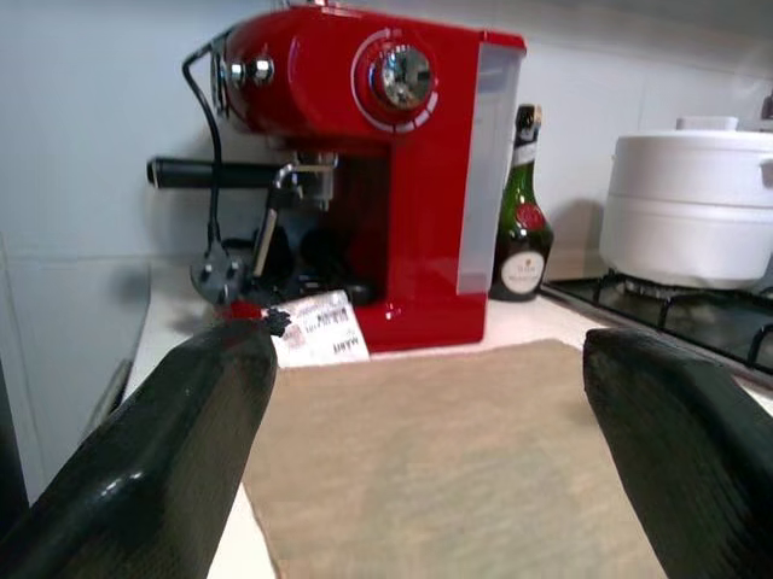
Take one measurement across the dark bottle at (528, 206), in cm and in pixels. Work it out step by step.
Real size: about 22.8 cm
Edges: (516, 301), (541, 110)
Size in the image = sqrt((541 - 516)^2 + (301 - 110)^2) = 193 px
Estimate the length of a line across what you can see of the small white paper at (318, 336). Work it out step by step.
Real size: about 5.5 cm
Edges: (310, 297), (324, 365)
Size in the image = sqrt((324 - 310)^2 + (365 - 297)^2) = 69 px
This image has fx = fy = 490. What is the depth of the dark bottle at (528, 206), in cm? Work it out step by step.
Distance from the camera = focal length * real size / size in the image = 490 * 22.8 / 193 = 57.9 cm
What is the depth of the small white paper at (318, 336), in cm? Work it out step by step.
Distance from the camera = focal length * real size / size in the image = 490 * 5.5 / 69 = 39.1 cm
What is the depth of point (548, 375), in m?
0.404
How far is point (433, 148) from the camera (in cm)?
39.7
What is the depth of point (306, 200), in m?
0.457
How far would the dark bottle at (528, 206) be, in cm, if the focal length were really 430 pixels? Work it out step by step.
Distance from the camera = focal length * real size / size in the image = 430 * 22.8 / 193 = 50.8 cm
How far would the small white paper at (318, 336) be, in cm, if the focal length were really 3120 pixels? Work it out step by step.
Distance from the camera = focal length * real size / size in the image = 3120 * 5.5 / 69 = 248.7 cm
